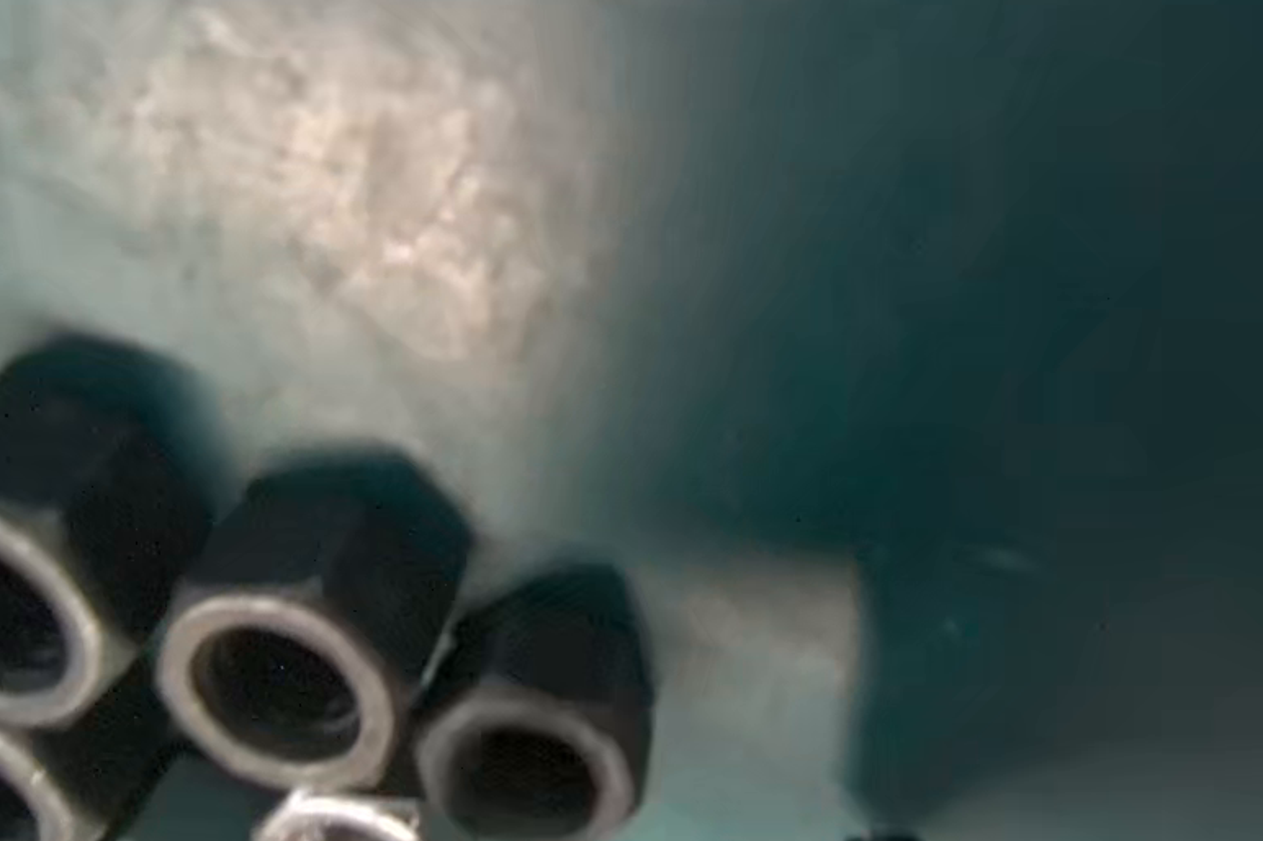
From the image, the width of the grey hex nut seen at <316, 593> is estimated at 20 millimeters.
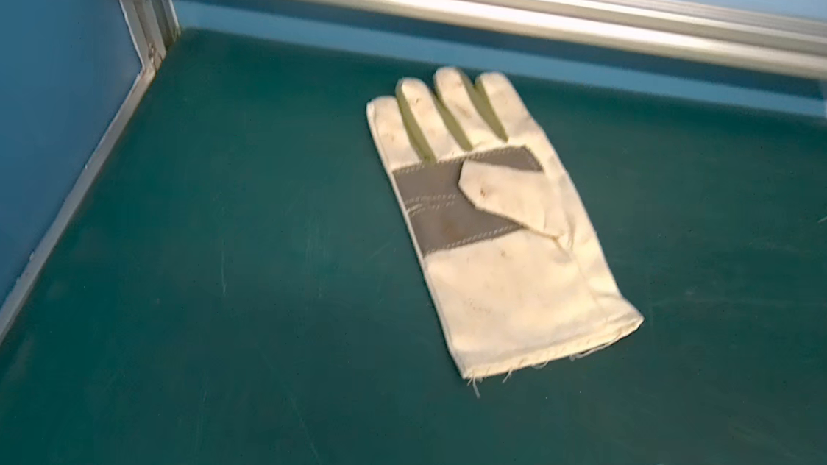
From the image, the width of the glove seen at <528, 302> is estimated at 127 millimeters.
